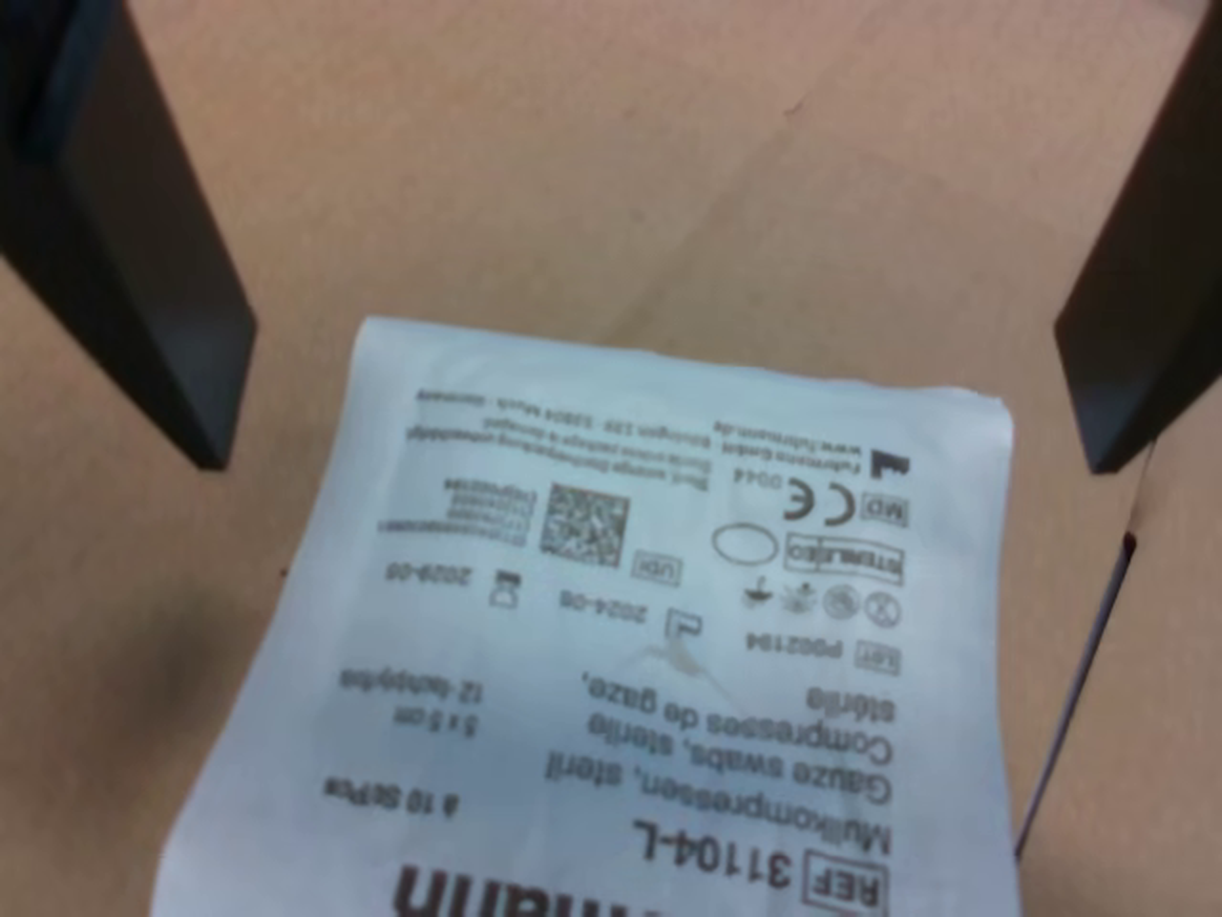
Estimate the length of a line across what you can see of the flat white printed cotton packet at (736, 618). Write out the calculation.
Physical span ~ 7.2 cm
Edges: (273, 618), (995, 618)
Span in pixels = 995 - 273 = 722 px
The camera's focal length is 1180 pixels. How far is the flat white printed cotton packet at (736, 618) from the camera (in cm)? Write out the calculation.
Depth = focal length * physical span / span in pixels = 1180 * 7.2 / 722 = 11.8 cm
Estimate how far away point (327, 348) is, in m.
0.164
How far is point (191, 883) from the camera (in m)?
0.100
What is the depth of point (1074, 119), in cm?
21.2
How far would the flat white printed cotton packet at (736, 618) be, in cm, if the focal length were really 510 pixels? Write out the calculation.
Depth = focal length * physical span / span in pixels = 510 * 7.2 / 722 = 5.1 cm
